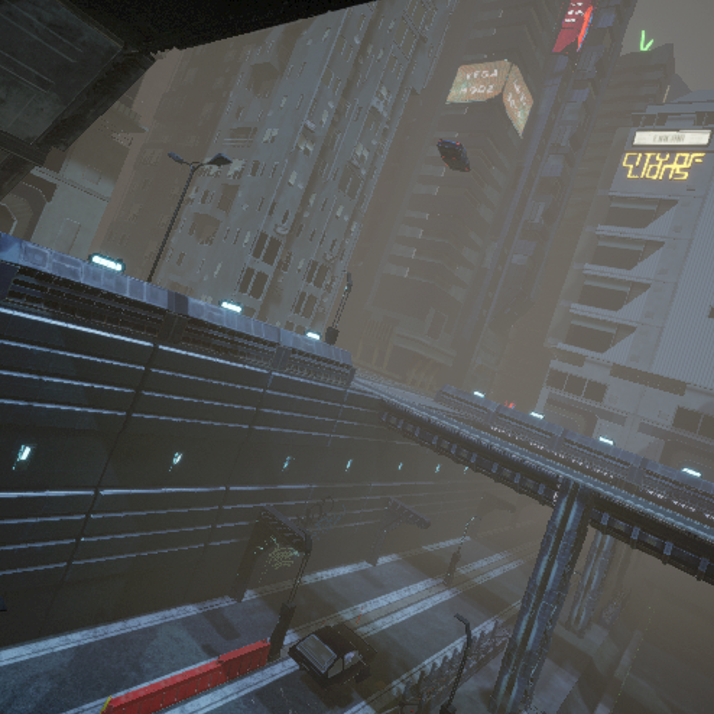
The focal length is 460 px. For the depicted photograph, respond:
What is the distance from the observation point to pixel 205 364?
20.7 meters

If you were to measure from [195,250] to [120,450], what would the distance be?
29021 millimetres

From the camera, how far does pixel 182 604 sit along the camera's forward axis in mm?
23885

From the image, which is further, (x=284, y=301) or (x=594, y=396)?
(x=594, y=396)

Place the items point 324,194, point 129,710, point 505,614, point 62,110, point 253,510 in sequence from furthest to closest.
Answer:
point 324,194 → point 505,614 → point 253,510 → point 129,710 → point 62,110

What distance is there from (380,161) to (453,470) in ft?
103

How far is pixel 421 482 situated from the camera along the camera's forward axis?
126ft

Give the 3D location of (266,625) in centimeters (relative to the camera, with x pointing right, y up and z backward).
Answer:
(-439, -1329, -2438)

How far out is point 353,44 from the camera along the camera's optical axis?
3795 cm

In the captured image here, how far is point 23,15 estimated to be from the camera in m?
12.8

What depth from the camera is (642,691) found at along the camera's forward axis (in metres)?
32.0

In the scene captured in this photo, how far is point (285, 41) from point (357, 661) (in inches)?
1872

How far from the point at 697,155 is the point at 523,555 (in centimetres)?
5538

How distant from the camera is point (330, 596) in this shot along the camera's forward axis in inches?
1136

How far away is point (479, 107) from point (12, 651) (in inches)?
2660

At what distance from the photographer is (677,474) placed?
105 feet

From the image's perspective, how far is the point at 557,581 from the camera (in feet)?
73.5

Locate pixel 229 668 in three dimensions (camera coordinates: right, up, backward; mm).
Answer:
(-5090, -12576, -20086)

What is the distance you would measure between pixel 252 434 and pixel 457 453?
11.6 m

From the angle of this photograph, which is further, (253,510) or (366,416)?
(366,416)

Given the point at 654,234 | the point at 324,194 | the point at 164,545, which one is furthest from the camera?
the point at 654,234

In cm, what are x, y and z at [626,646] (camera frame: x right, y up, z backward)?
(2132, -2273, -3627)
